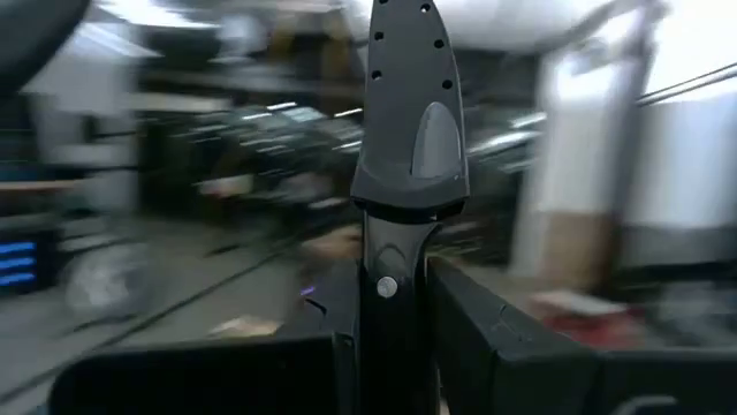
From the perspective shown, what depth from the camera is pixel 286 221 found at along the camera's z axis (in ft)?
13.82

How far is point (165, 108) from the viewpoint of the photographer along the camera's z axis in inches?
172.21

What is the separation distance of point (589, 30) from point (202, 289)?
4211 mm

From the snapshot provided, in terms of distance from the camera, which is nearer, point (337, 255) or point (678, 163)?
point (337, 255)

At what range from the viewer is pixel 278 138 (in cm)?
422.3

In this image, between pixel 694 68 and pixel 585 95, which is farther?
pixel 585 95

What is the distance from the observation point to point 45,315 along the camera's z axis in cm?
252.8

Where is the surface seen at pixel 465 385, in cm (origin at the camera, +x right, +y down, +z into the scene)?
(1.8, 3.3, 7.0)

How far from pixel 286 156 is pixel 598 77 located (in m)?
3.20

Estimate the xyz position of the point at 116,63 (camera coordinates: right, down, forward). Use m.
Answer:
(-2.750, -1.592, 3.986)

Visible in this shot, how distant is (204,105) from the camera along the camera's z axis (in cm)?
435.8

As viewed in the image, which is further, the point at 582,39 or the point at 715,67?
the point at 582,39

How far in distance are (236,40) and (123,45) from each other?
1.21 m

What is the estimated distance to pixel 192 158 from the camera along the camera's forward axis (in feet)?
14.24

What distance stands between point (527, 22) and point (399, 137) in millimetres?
4117

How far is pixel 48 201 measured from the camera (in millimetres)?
3154

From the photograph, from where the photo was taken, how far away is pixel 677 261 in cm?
272.6

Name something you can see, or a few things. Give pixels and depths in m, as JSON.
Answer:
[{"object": "black-handled knife", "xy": [405, 173], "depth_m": 0.111}]
